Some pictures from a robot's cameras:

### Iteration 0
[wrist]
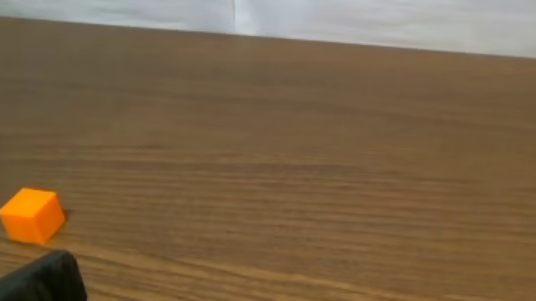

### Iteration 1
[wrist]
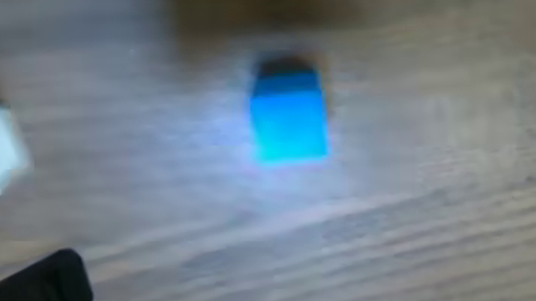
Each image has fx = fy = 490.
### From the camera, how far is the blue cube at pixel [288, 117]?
About 170 millimetres

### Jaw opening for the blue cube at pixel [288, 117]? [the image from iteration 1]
About 26 millimetres

